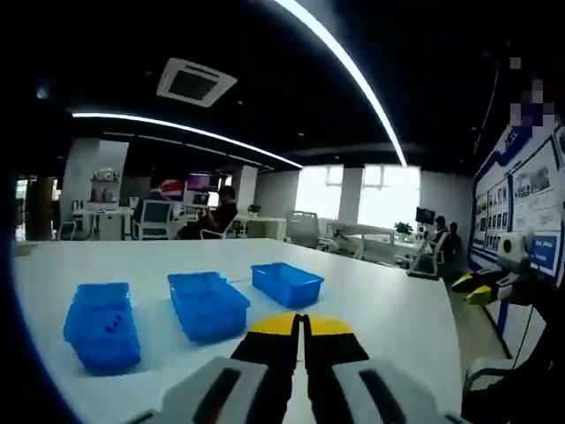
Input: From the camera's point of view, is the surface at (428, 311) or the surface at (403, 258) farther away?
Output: the surface at (403, 258)
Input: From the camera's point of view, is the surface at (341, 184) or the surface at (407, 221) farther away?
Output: the surface at (341, 184)
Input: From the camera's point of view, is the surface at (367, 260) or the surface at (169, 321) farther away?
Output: the surface at (367, 260)
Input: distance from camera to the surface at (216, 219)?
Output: 7.0 feet
